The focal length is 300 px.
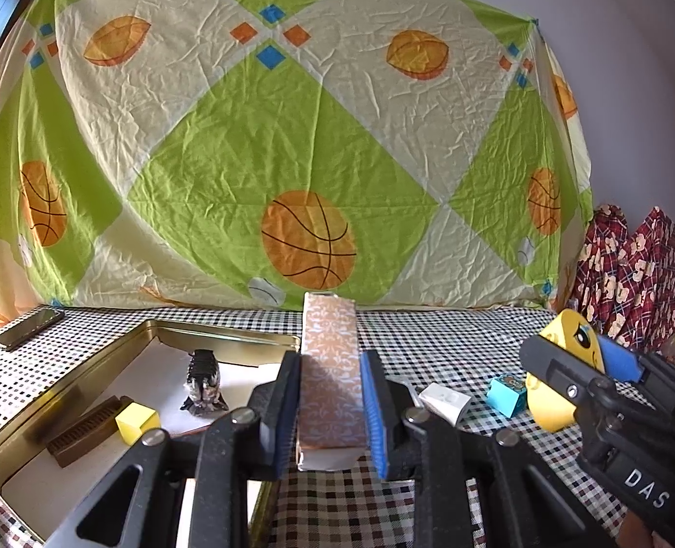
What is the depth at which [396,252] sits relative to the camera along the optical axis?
510 mm

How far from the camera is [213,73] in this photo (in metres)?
0.366

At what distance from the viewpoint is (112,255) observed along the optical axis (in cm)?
40.5

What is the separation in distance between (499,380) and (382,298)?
0.922 ft

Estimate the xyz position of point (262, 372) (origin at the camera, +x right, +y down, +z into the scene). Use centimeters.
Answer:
(-8.4, 11.0, 31.3)

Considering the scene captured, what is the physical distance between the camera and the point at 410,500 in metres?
0.163

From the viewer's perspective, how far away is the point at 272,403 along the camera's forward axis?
0.084 m

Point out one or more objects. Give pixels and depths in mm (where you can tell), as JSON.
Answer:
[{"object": "dark figurine", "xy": [203, 382], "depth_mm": 211}, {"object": "gold tin", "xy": [222, 336], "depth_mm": 317}, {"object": "checkered tabletop", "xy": [436, 336], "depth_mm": 457}, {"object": "brown bar", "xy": [81, 431]}, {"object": "yellow cube", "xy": [137, 421], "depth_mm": 165}, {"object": "patterned box", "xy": [332, 375], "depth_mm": 115}]

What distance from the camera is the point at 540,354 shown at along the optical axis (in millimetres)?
112

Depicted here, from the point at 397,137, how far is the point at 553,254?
1.570 ft

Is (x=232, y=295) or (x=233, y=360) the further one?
(x=232, y=295)

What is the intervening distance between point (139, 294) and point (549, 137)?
953 millimetres

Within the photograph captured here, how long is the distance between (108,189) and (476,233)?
2.236 ft

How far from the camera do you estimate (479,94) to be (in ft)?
1.577

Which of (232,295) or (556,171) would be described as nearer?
(232,295)

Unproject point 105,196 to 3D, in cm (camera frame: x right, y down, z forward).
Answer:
(-39.3, -13.6, 38.1)

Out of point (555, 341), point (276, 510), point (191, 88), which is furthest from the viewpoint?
point (191, 88)

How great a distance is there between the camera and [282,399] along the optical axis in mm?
86
